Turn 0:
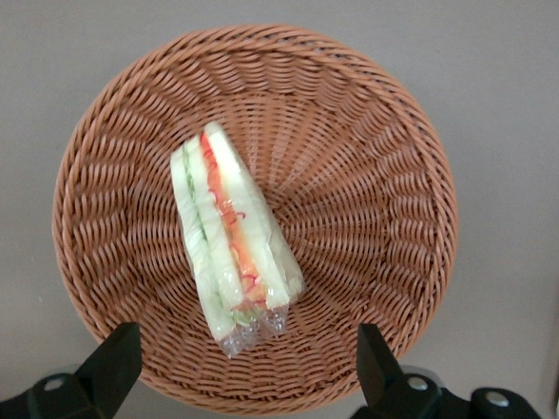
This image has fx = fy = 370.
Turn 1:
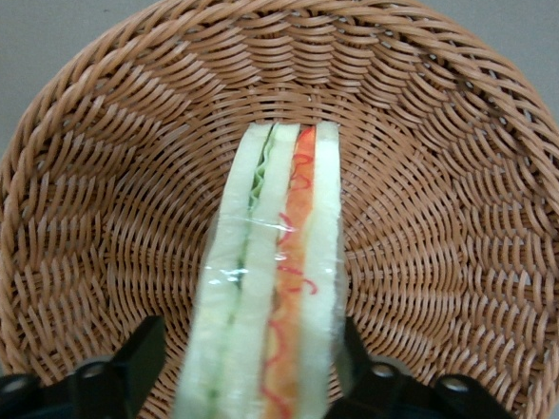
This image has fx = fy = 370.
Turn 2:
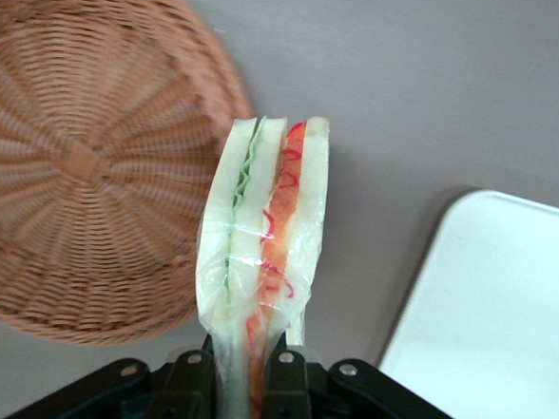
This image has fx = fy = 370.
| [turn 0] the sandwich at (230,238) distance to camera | 22 centimetres |
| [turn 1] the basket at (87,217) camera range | 20 centimetres |
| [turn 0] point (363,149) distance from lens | 30 centimetres |
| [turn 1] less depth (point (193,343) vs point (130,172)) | point (193,343) |
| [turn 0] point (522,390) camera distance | 36 centimetres |
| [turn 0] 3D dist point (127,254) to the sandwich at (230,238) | 13 centimetres |
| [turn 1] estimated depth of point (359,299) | 22 centimetres |
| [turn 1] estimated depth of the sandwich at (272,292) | 13 centimetres |
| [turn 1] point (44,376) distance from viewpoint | 19 centimetres |
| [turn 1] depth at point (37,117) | 16 centimetres |
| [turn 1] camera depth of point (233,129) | 20 centimetres |
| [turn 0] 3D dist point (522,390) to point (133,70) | 44 centimetres |
